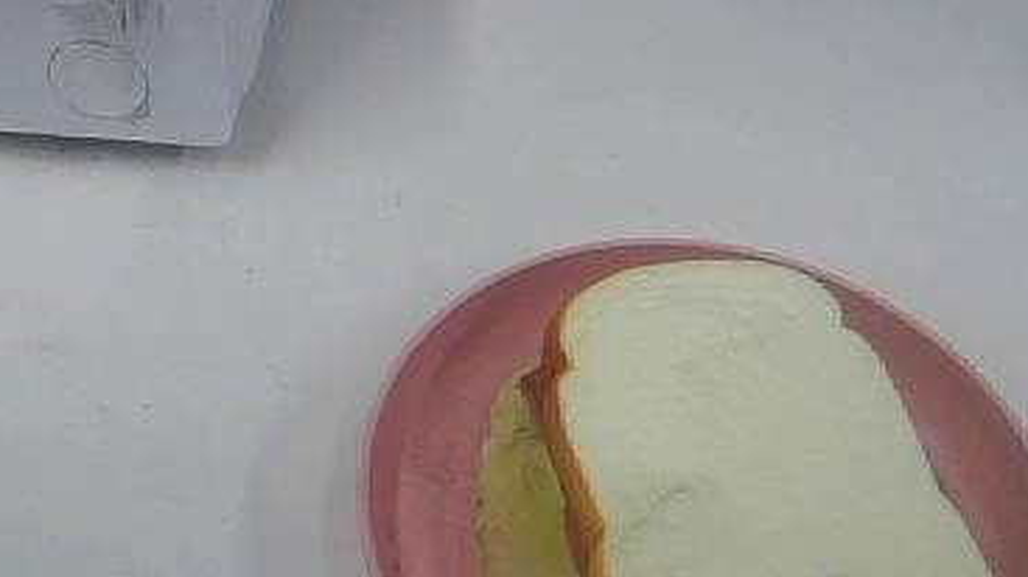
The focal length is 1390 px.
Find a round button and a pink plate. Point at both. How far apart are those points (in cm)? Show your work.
Round button: at (93, 77), depth ≈ 50.4 cm
Pink plate: at (421, 474), depth ≈ 44.0 cm
Gap in the image plane ≈ 18.0 cm
Depth gap = 50.4 − 44.0 = 6.4 cm
Straight-line distance = √(gap in the image plane² + depth gap²) = √(18.0² + 6.4²) = 19.1 cm
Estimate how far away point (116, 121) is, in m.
0.52
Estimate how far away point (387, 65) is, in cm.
58.7
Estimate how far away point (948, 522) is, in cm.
38.8
